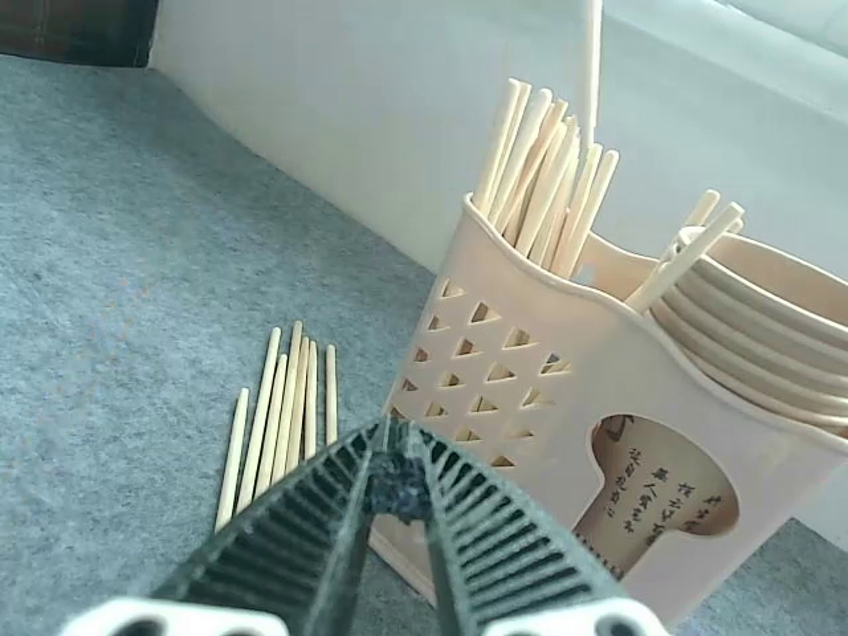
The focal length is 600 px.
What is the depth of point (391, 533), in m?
0.265
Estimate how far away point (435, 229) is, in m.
0.539
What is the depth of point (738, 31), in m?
0.369
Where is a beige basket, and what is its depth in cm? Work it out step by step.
Pixel: (525, 357)
Edge pixels: (440, 273), (774, 530)
Size in the image = sqrt((774 - 440)^2 + (530 - 273)^2) = 421 px
Real size: about 13.5 cm
Distance = focal length * real size / size in the image = 600 * 13.5 / 421 = 19.2 cm
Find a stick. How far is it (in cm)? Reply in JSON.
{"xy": [257, 431], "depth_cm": 29.6}
